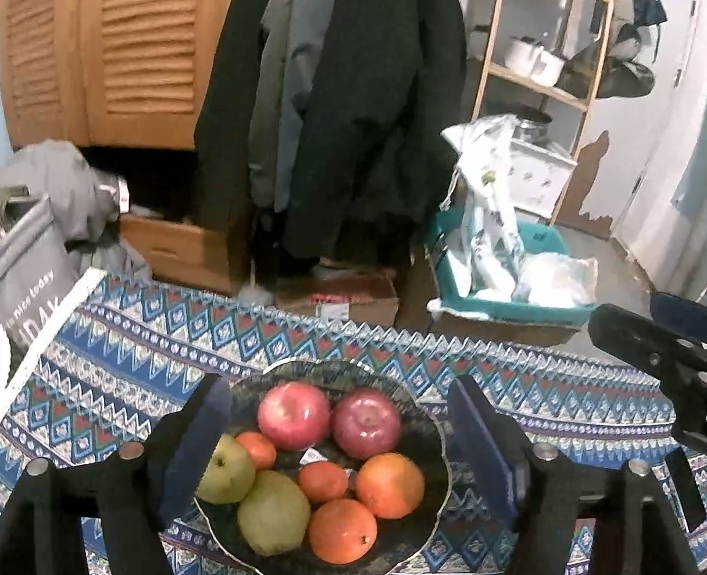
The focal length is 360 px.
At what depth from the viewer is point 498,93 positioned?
0.88 metres

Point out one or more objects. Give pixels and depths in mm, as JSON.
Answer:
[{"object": "blue patterned tablecloth", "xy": [118, 357], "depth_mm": 365}, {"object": "shelf rack", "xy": [543, 25], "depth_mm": 729}, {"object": "wooden louvred door", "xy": [107, 20], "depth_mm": 435}, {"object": "cardboard box", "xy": [339, 293], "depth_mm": 852}, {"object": "dark patterned bowl", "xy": [429, 450], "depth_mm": 324}]

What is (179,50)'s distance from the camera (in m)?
0.50

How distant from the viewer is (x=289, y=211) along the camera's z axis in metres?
0.59

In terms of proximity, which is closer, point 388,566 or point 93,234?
point 388,566

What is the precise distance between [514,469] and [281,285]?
0.83 m

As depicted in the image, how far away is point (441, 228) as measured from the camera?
0.72m

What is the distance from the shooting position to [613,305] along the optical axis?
116 mm

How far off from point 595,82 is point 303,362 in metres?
0.87

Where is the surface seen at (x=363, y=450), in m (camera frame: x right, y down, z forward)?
(0.011, 0.155, 0.316)

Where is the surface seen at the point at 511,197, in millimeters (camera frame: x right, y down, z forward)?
(386, -216, 788)

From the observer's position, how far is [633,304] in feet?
4.23

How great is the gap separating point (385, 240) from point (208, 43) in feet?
1.76

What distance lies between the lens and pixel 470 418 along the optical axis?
0.10 m

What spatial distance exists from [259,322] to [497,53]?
92.3 cm

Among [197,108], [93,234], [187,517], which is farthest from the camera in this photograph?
[93,234]

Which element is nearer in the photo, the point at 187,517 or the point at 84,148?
the point at 187,517

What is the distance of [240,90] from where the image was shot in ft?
1.63
